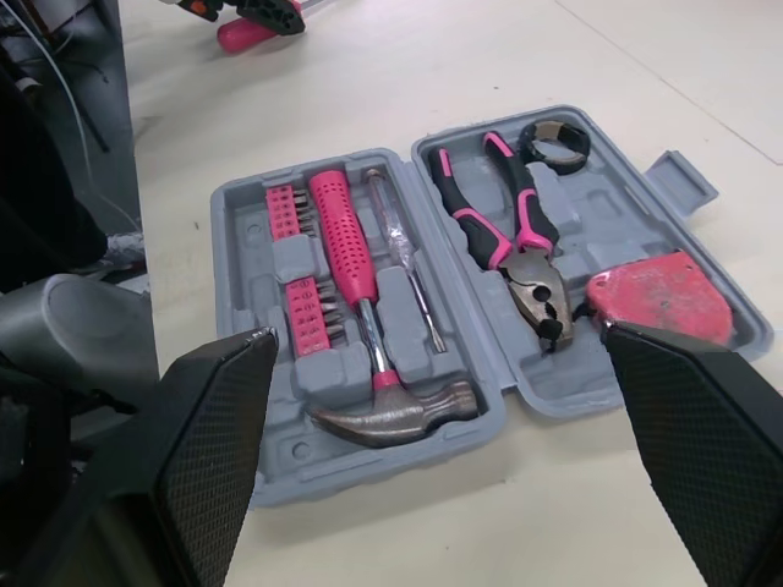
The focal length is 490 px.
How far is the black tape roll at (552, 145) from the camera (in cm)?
30.4
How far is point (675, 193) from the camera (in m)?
0.264
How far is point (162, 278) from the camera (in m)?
0.290
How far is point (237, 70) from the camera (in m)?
0.434
